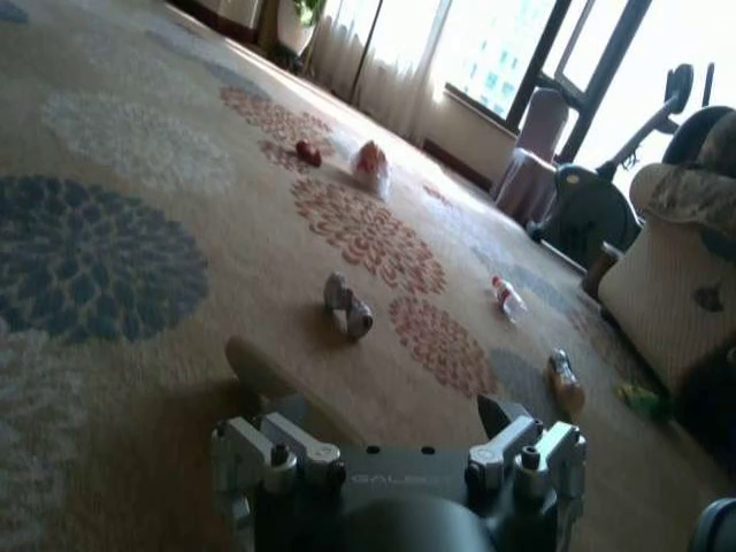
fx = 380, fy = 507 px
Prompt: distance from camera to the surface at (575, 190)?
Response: 281.6 cm

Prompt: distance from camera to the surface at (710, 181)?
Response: 145.9 cm

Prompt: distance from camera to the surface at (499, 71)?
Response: 363.1 cm

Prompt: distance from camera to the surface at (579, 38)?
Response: 338.9 cm

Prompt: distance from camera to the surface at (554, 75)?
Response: 346.1 cm

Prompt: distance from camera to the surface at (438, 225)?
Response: 174.4 cm

